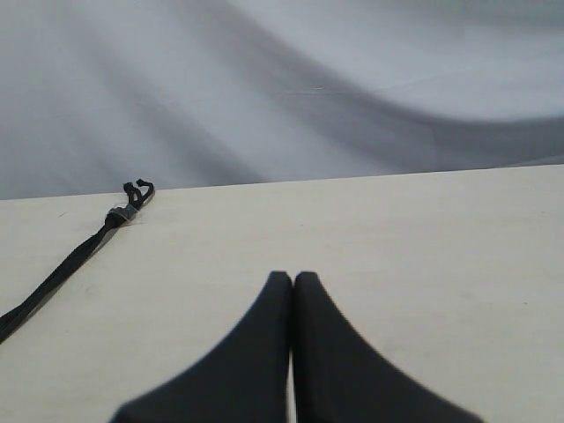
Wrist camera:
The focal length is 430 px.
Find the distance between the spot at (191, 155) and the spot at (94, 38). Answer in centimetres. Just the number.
32.2
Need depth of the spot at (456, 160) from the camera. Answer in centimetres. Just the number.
94.7
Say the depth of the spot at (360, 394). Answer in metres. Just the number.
0.062
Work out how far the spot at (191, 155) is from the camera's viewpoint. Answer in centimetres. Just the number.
104.2
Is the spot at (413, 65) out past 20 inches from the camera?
yes
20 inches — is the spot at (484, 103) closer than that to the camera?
no
